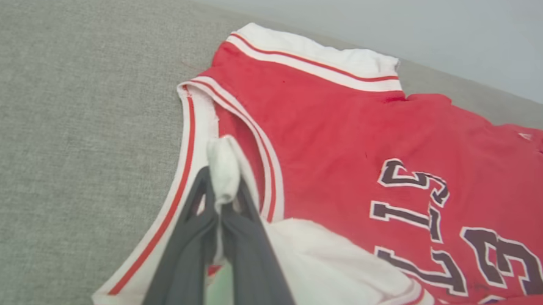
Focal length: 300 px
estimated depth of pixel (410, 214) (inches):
8.4
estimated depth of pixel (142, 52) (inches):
8.8
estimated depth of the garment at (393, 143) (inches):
9.8
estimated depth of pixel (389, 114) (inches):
10.6
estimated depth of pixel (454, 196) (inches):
9.9
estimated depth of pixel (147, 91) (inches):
7.9
